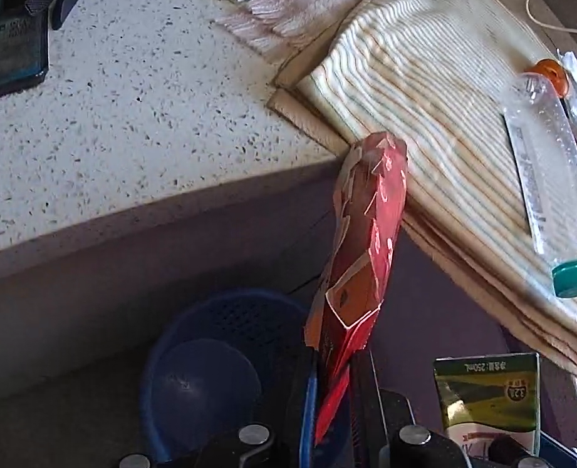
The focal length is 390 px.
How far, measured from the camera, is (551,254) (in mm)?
247

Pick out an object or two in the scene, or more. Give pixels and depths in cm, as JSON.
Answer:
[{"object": "blue basket", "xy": [205, 368], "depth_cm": 57.1}, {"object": "desk", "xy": [36, 143], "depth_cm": 14.9}]

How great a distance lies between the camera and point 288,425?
0.079 metres

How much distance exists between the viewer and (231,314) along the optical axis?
48.9 cm

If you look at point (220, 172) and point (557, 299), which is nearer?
point (220, 172)

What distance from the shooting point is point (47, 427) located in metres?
0.705

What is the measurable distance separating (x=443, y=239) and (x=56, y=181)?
228 millimetres

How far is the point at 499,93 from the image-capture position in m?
0.316

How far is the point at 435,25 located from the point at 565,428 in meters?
0.390

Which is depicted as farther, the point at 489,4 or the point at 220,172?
the point at 489,4

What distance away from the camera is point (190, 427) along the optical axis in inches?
21.08

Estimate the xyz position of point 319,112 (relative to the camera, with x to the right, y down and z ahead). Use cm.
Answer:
(1.7, -7.0, 21.5)

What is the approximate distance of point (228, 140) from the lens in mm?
190

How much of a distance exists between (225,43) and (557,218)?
26.3 cm

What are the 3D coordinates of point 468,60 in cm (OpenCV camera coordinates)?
(16.4, -16.9, 31.2)

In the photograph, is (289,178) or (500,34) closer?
(289,178)

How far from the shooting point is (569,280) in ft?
0.679

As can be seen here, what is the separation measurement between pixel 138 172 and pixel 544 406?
0.367 meters
